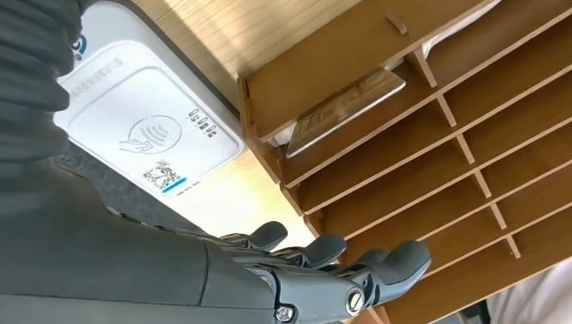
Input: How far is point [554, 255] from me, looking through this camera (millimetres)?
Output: 219 millimetres
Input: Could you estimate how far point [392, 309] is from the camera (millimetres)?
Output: 263 millimetres
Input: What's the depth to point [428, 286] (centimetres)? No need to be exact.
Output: 25 centimetres
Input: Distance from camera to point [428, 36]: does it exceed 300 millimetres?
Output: no
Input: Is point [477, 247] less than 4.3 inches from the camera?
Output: no
